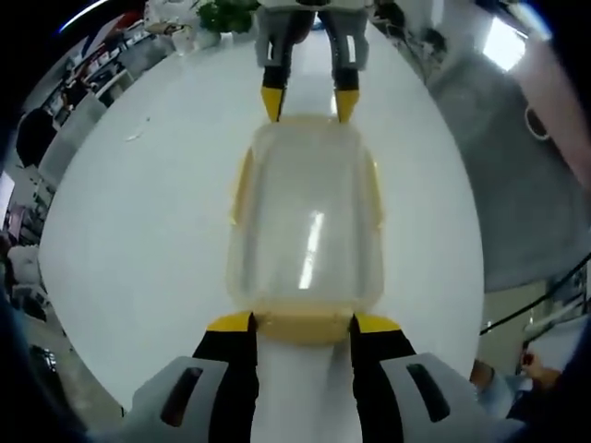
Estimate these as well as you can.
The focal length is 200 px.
Q: How far from the camera would you say the spot at [401, 223] is?
A: 17.8 centimetres.
Q: Can the camera see the white bench right now?
A: Yes.
Q: Does the gap between the lens and the spot at [186, 302] exceed 30 centimetres?
A: No.
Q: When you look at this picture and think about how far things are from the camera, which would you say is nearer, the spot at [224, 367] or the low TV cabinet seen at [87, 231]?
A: Can't see any low TV cabinet.
